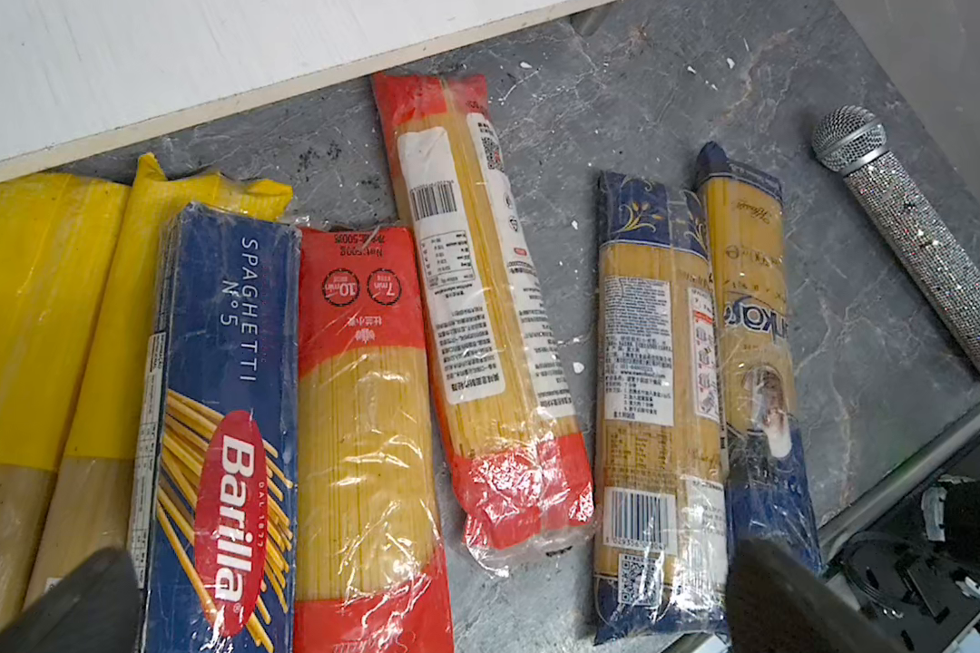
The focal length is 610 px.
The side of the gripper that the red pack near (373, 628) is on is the left.
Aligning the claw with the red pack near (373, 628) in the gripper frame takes 3 centimeters to the left and 19 centimeters down.
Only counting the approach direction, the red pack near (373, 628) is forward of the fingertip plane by 12 centimeters.
